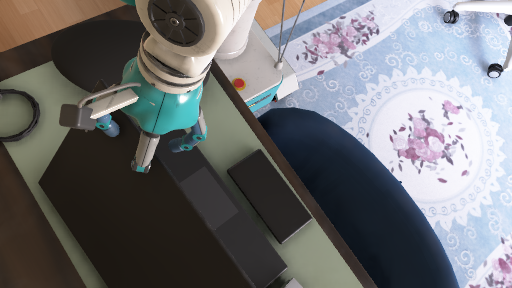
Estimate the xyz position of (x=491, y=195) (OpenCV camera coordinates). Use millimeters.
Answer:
(981, 215, 1670)

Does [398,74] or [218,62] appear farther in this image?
[398,74]

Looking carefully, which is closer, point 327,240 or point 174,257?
point 174,257

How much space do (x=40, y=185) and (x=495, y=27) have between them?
7.255ft

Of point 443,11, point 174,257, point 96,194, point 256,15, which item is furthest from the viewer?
point 443,11

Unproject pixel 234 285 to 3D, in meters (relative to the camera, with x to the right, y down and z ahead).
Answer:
(-0.023, 0.149, 0.421)

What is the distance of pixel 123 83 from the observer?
35.8cm

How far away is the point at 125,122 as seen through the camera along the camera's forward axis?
0.445 metres

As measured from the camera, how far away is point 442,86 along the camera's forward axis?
5.961 feet

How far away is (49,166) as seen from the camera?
1.784ft

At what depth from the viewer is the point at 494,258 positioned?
1570mm

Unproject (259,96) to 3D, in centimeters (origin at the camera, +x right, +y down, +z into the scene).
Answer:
(1.2, -15.7, 132.6)

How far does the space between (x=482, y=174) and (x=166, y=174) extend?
1650 millimetres

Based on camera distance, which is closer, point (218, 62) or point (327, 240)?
point (327, 240)

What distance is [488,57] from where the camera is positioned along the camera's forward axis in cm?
194.9

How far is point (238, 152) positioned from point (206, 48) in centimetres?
40.6

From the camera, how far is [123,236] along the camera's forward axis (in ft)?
1.633

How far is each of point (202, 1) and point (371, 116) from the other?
1.512 metres

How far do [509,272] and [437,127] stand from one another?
63.0 cm

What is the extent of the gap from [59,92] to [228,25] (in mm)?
476

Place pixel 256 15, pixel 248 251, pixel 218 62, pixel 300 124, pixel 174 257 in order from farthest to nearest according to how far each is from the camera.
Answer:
pixel 256 15, pixel 218 62, pixel 300 124, pixel 248 251, pixel 174 257

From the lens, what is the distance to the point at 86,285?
0.555 meters

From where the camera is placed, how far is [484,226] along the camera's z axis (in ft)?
5.282
